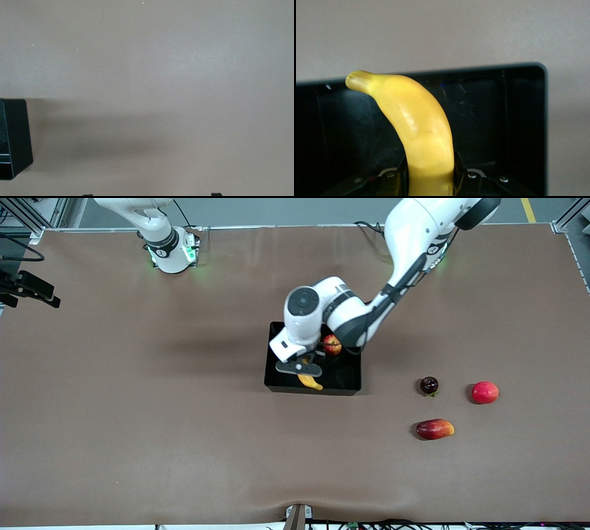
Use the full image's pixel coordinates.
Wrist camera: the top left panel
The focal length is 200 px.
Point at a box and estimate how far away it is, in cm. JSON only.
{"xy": [13, 136], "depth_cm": 56.9}
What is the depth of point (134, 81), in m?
0.619
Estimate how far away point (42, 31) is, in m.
0.595
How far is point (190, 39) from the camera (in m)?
0.590
